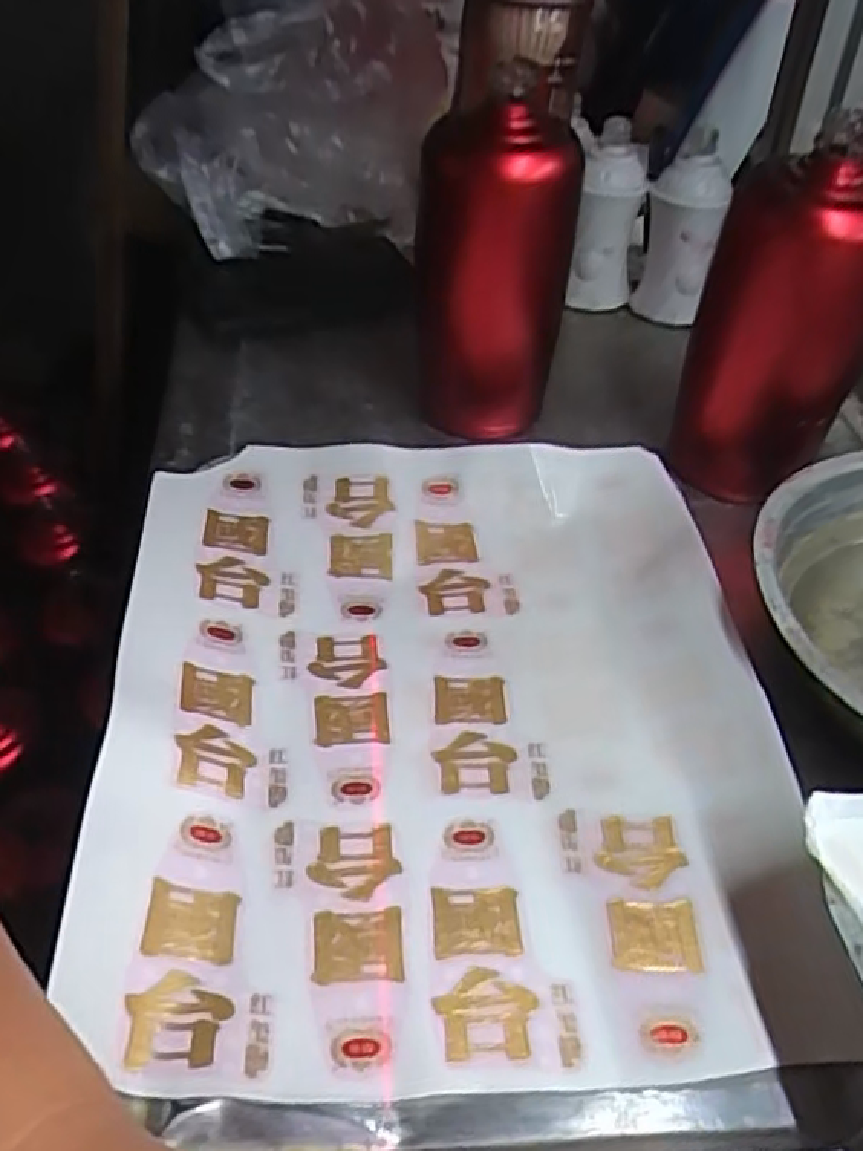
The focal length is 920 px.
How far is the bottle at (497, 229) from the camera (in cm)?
52.2
